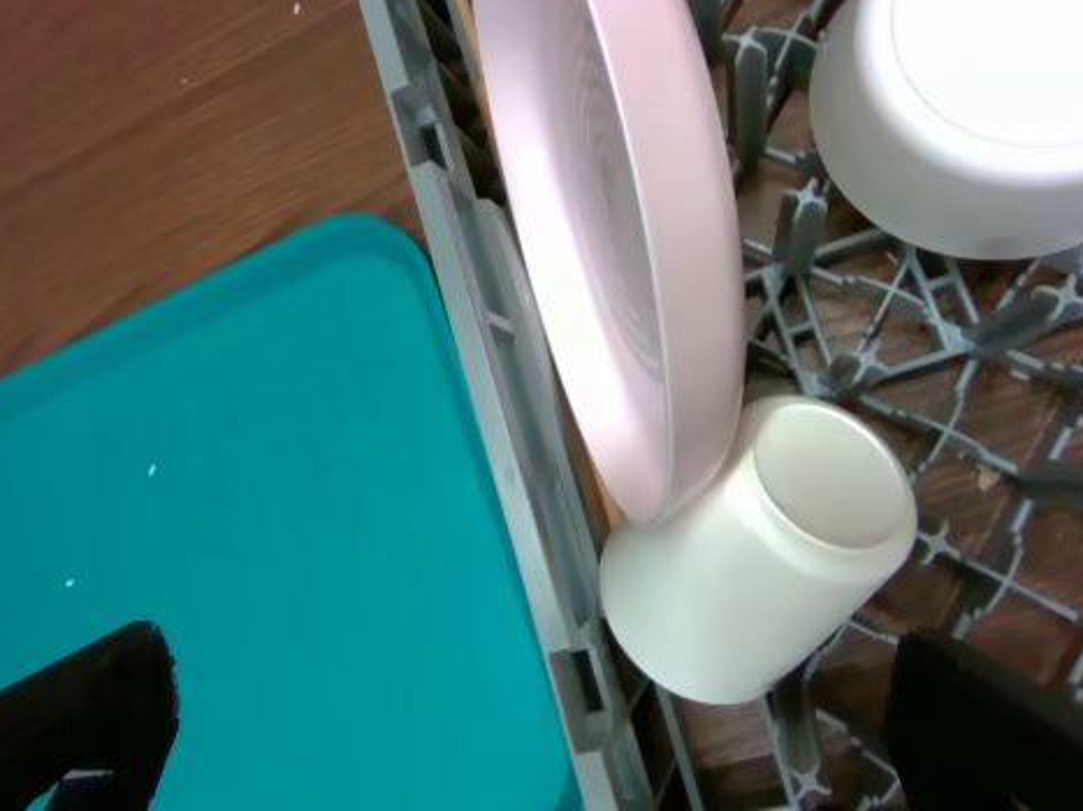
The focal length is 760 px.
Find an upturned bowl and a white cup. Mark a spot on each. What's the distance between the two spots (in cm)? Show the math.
Upturned bowl: at (1023, 93), depth ≈ 20.4 cm
White cup: at (768, 557), depth ≈ 18.9 cm
Offset in the image plane ≈ 14.5 cm
Depth offset = 20.4 - 18.9 = 1.5 cm
Total distance = √(offset in the image plane² + depth offset²) = √(14.5² + 1.5²) = 14.6 cm
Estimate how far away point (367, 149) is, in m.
0.374
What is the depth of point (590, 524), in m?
0.271
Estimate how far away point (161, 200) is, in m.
0.408
